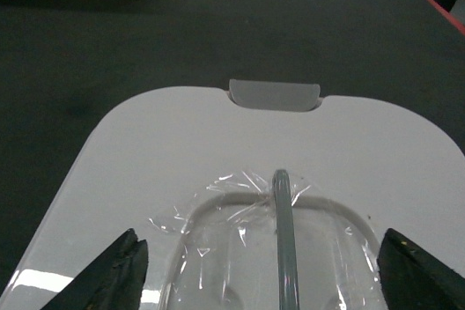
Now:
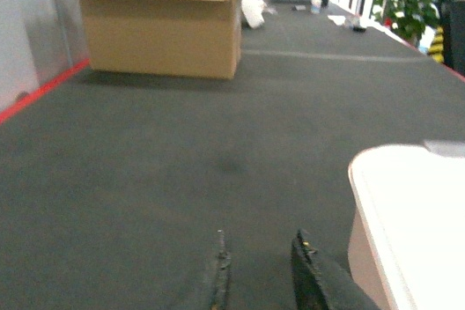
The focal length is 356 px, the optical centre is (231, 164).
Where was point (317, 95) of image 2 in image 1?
[240, 17]
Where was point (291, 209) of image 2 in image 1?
hidden
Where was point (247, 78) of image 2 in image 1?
out of view
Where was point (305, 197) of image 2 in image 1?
hidden
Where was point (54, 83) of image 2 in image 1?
out of view
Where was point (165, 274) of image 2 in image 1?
out of view
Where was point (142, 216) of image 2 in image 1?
out of view
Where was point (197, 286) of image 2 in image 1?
on the gripper
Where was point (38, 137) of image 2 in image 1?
out of view
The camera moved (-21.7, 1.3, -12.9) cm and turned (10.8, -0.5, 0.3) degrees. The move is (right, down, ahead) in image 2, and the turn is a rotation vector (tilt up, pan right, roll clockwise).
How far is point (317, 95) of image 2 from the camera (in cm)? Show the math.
In image 1: (240, 17)
Lens distortion: small
With the camera's turn undone = (240, 17) rotated by (-10.8, 0.5, -0.3) degrees = (242, 91)
Disparity in x = 242 − 317 = -75 px
Pixels from centre = 242 − 231 = 11 px
Depth = (focal length × move right − pixels from centre × move ahead) ÷ disparity = (356 × (-21.7) − 11 × (-12.9)) ÷ (-75) = (-7725.2 − (-141.9)) ÷ (-75) = -7583.3 ÷ (-75) = 101.1 cm
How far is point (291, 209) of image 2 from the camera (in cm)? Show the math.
In image 1: hidden, so can't triangulate
Depth ≈ 56.3 cm
